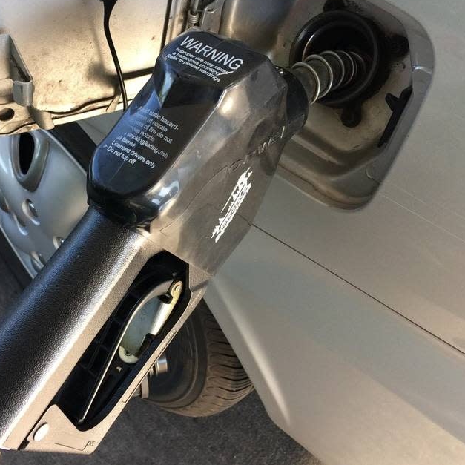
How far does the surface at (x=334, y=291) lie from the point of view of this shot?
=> About 0.939 m
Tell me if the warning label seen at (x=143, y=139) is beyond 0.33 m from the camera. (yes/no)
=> Yes
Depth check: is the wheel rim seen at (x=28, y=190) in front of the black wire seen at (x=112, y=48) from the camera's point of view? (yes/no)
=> No
